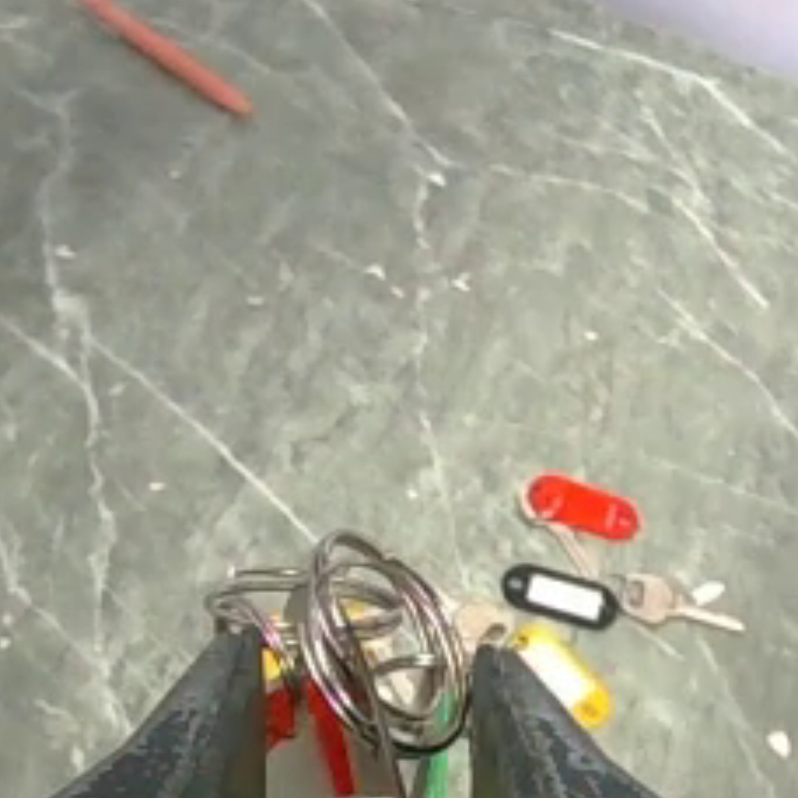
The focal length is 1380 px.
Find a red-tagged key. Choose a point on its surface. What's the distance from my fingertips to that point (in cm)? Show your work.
Where the fingertips would meet: at (400, 679), depth ≈ 14.9 cm
Red-tagged key: at (558, 498), depth ≈ 59.6 cm
Forward = object depth - fingertip depth = 59.6 - 14.9 = 44.7 cm
Right of the fingertips ≈ 7.2 cm
Down from the fingertips ≈ -2.2 cm
Distance = sqrt(forward^2 + right^2 + down^2) = sqrt(44.7^2 + 7.2^2 + (-2.2)^2) = 45.3 cm
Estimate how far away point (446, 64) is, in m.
0.767
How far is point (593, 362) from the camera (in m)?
0.652
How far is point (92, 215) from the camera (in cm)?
66.0
